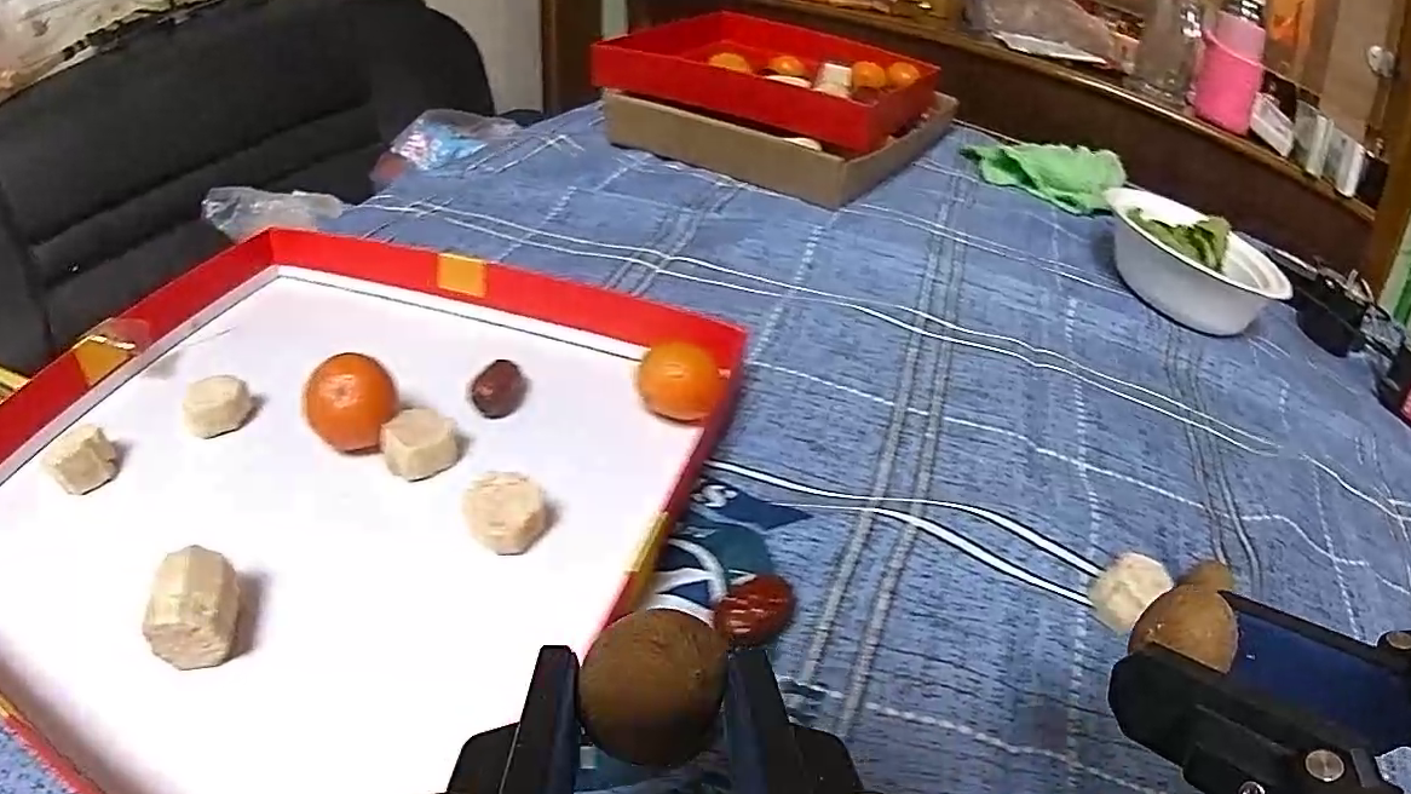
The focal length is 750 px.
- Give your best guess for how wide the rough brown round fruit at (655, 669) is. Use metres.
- Roughly 0.022 metres.
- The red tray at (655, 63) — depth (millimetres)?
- 509 millimetres, roughly.
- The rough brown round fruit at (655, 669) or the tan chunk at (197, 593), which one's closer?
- Going with the rough brown round fruit.
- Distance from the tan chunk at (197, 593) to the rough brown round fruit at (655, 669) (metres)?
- It's about 0.140 metres.
